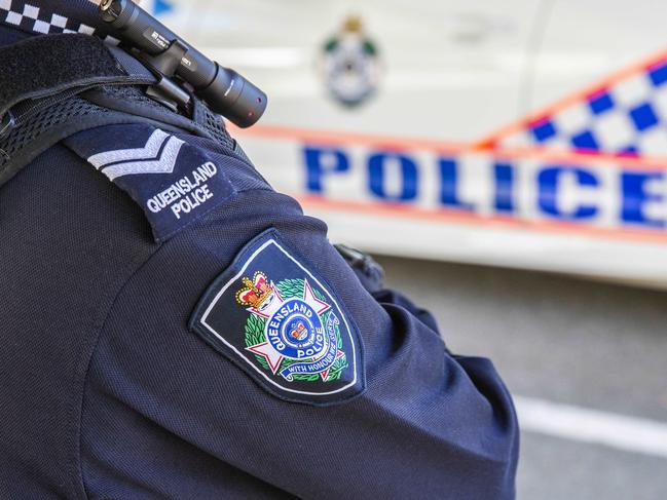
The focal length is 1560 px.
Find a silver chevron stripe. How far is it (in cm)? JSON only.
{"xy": [141, 157], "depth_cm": 82.6}
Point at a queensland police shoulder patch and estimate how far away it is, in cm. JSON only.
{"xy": [283, 324], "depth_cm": 83.5}
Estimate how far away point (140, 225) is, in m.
0.818
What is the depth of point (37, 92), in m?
0.825
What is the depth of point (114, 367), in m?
0.819
